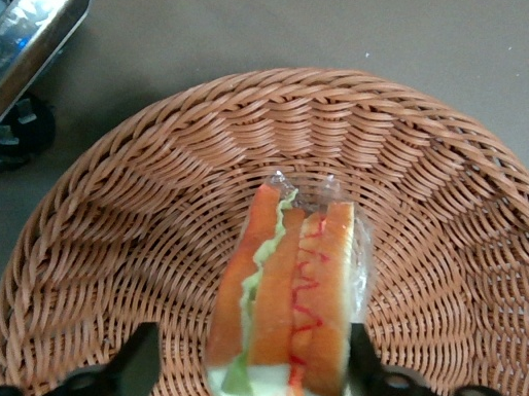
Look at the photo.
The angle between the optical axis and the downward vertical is 2°.
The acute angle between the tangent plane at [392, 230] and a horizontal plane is 3°.
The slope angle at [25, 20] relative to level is 8°.
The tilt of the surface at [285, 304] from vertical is 26°.
